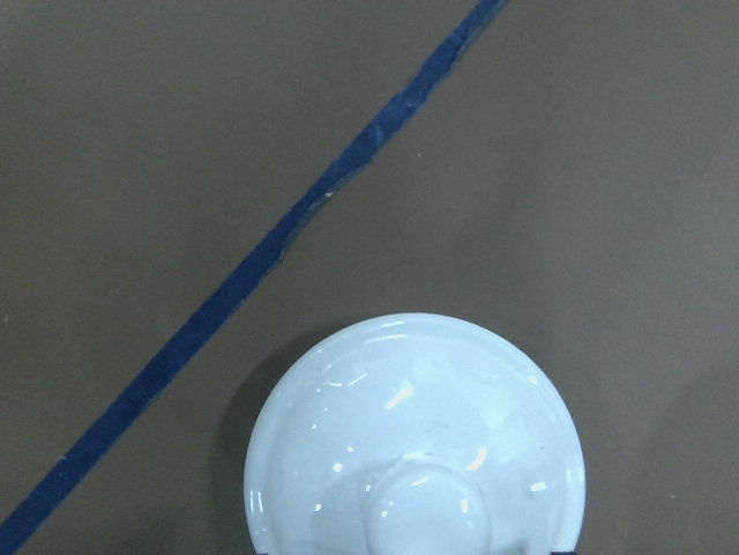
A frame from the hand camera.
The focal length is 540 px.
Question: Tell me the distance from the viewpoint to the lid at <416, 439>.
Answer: roughly 17.1 cm

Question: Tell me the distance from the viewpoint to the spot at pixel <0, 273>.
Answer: roughly 18.4 cm

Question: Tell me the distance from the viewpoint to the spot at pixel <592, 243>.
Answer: roughly 18.6 cm

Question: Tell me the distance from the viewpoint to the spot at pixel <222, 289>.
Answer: roughly 18.4 cm

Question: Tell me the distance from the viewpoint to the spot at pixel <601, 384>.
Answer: roughly 18.3 cm

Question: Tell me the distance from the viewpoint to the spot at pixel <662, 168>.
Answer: roughly 18.8 cm

